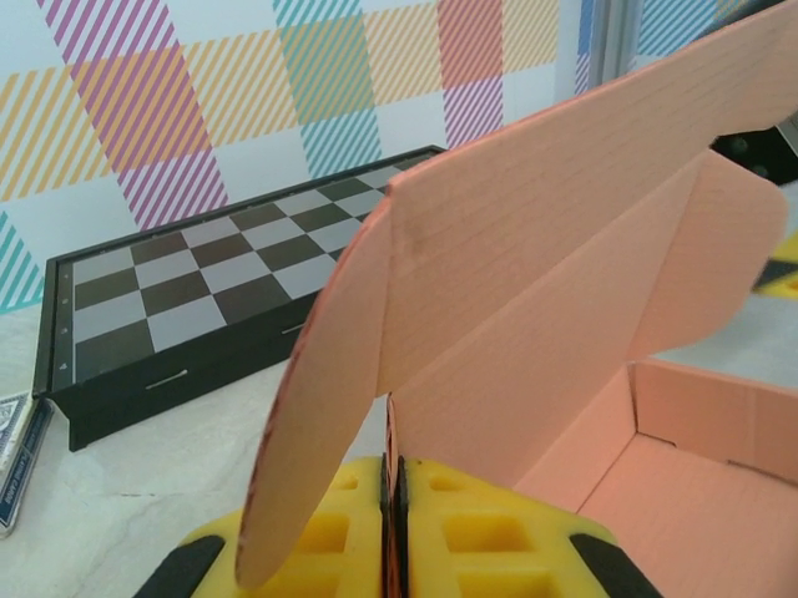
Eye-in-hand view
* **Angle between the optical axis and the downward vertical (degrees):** 56
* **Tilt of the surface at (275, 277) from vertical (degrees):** 90
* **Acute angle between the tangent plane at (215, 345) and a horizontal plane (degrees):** 90
